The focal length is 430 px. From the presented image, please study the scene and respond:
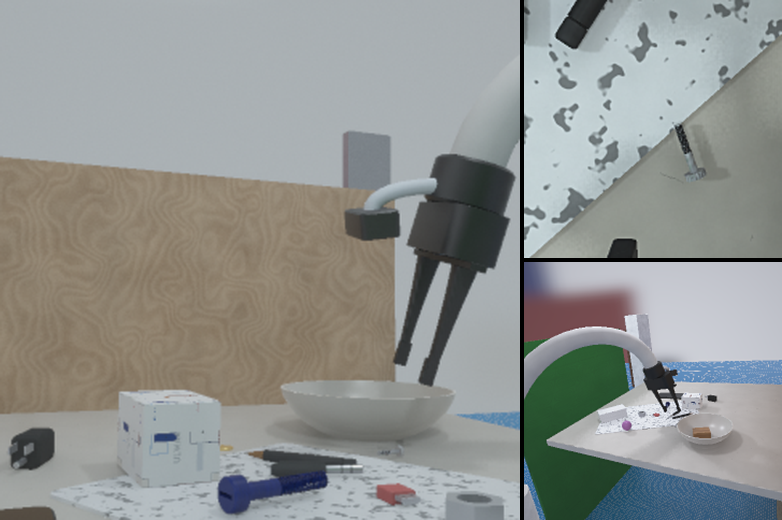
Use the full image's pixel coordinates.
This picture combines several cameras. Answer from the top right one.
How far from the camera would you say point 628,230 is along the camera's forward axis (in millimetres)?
197

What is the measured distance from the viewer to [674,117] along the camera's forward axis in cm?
19.2

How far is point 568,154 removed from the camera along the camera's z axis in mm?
190

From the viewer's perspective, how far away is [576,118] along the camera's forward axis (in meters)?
0.189

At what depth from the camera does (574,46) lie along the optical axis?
180 mm
